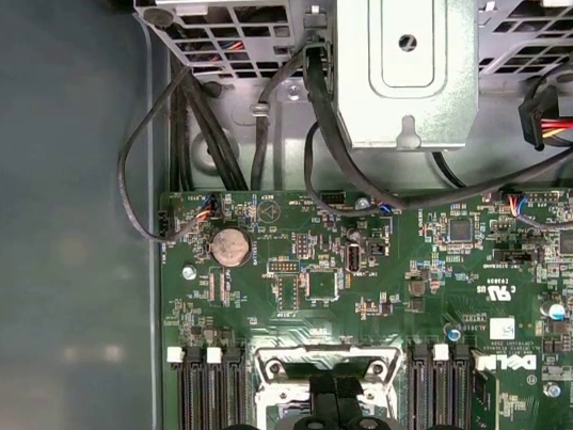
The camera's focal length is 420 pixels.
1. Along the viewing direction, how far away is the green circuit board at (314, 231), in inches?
The green circuit board at (314, 231) sits about 9.0 in away.
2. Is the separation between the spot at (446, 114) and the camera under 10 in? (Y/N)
Y
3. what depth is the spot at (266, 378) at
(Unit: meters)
Looks like 0.227 m.
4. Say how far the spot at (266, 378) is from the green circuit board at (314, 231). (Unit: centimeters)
Close to 8.4 cm.
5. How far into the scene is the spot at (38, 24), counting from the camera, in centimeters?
Around 14.4 cm.
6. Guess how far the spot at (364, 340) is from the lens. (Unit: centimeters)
Around 22.5 cm.
